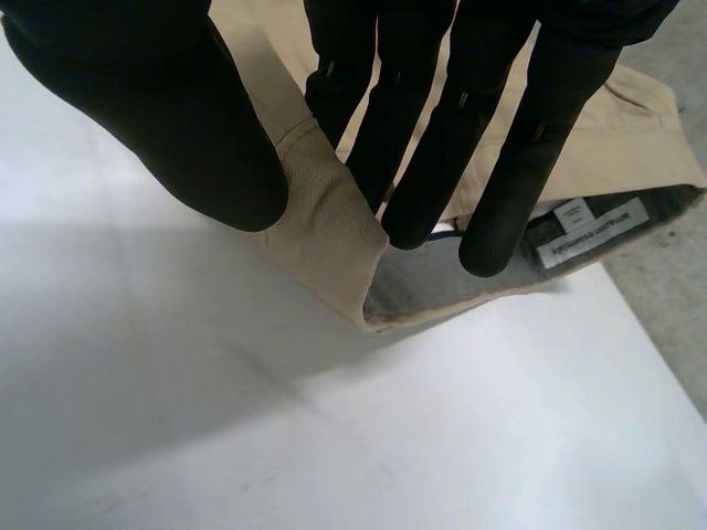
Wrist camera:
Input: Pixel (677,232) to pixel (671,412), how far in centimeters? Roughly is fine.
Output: ~19 cm.
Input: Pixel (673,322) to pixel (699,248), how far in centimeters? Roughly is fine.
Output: ~9 cm.
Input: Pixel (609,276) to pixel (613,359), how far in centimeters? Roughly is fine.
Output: ~12 cm.
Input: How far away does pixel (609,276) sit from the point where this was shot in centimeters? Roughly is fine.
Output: ~52 cm.
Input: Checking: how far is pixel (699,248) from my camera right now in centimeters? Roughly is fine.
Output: ~46 cm.
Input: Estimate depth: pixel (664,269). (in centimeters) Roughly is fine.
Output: ~49 cm.
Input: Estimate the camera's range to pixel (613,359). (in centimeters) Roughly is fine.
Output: ~44 cm.
